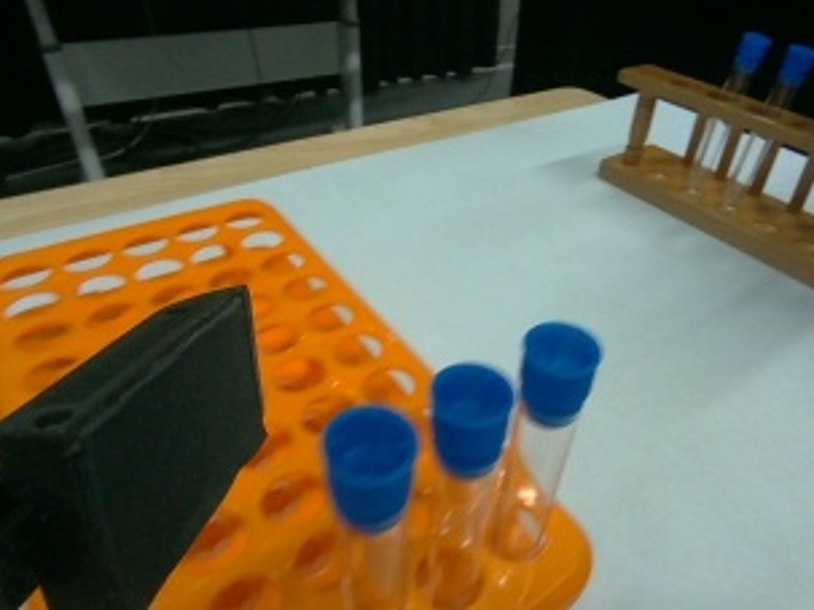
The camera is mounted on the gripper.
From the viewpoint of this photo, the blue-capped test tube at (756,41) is 36.0 centimetres away.
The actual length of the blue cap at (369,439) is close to 2.1 centimetres.
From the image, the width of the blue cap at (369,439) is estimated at 1.3 centimetres.
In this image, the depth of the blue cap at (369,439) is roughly 10.1 centimetres.
